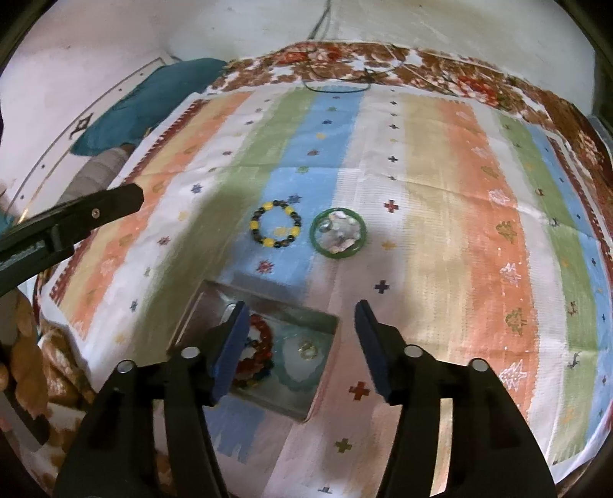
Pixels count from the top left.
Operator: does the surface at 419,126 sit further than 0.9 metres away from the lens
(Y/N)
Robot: N.
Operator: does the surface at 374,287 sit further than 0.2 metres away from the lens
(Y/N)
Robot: Y.
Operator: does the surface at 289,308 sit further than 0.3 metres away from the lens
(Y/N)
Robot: N.
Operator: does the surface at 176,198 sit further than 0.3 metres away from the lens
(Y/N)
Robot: Y.
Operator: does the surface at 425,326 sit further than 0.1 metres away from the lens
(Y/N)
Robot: Y.
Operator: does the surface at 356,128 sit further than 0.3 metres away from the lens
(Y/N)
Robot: Y.
